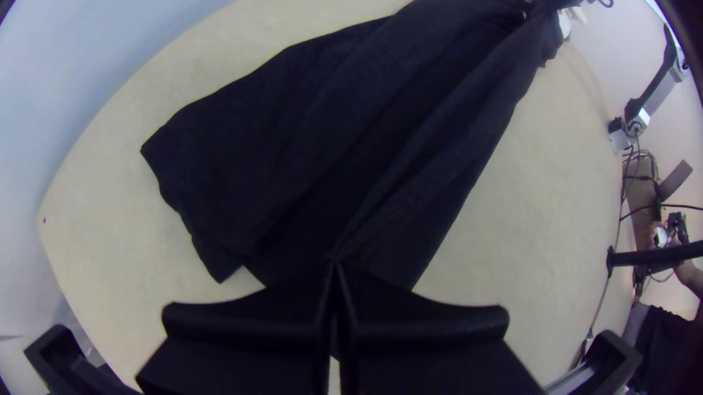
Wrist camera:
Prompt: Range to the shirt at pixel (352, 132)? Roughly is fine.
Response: around 20 cm

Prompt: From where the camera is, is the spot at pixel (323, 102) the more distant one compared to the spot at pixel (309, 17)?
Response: no

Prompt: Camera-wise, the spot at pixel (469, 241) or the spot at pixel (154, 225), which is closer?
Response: the spot at pixel (154, 225)

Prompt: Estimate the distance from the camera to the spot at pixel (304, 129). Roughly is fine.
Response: around 20 cm

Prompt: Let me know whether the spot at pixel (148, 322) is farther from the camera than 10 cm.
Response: yes

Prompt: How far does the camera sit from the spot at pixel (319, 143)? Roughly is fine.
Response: around 20 cm

